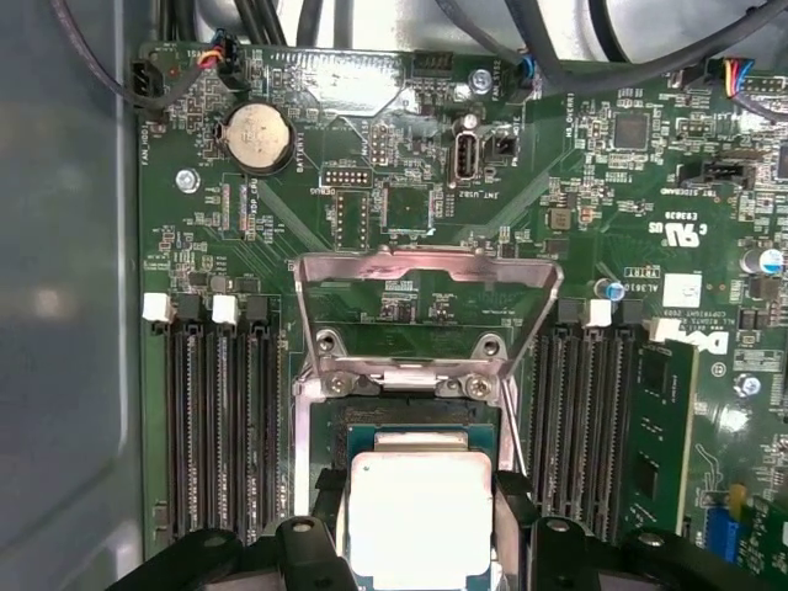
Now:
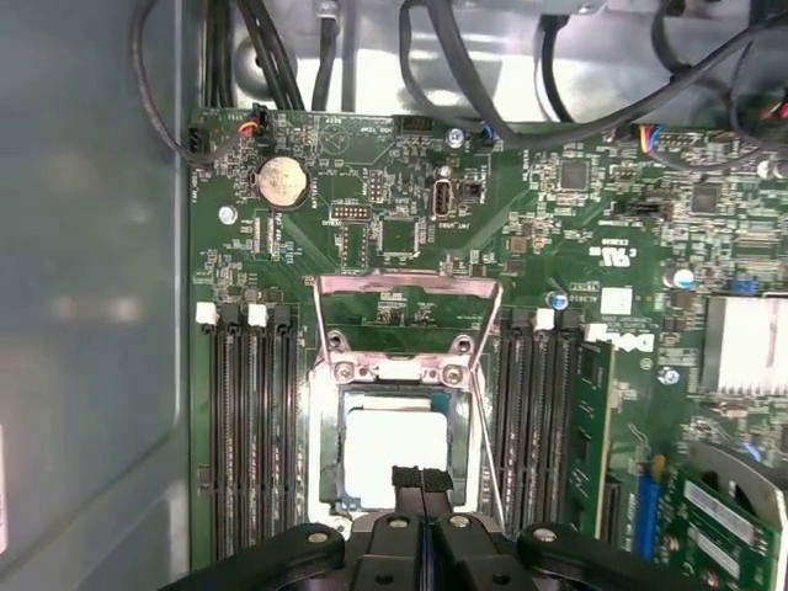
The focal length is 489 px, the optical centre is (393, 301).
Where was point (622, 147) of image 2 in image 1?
[691, 94]
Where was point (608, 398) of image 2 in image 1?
[689, 414]
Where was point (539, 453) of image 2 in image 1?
[586, 483]
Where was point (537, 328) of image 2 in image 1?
[589, 324]
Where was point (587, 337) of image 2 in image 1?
[654, 337]
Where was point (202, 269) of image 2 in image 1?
[155, 250]
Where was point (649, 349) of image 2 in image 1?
[722, 350]
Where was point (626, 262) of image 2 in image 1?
[694, 242]
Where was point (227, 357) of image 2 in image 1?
[188, 364]
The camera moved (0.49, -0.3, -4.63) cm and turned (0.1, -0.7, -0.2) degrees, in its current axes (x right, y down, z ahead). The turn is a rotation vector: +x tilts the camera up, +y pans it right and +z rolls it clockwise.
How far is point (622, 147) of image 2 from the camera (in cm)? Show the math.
Match in image 1: (691, 94)
Lens distortion: small
Without the rotation = (691, 94) rotated by (-0.1, 0.7, 0.2) degrees = (700, 94)
Disparity in x = 700 - 622 = 78 px
Pixels from centre = 700 - 393 = 307 px
Depth = (focal length * move right - pixels from centre * move ahead) / disparity = (489 * 0.49 - 307 * (-4.63)) / 78 = (239.61 - (-1421.41)) / 78 = 1661.02 / 78 = 21.3 cm
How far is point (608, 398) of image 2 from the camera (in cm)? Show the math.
Match in image 1: (689, 414)
Lens distortion: small
Without the rotation = (689, 414) rotated by (-0.1, 0.7, 0.2) degrees = (697, 417)
Disparity in x = 697 - 608 = 89 px
Pixels from centre = 697 - 393 = 304 px
Depth = (focal length * move right - pixels from centre * move ahead) / disparity = (489 * 0.49 - 304 * (-4.63)) / 89 = (239.61 - (-1407.52)) / 89 = 1647.13 / 89 = 18.5 cm
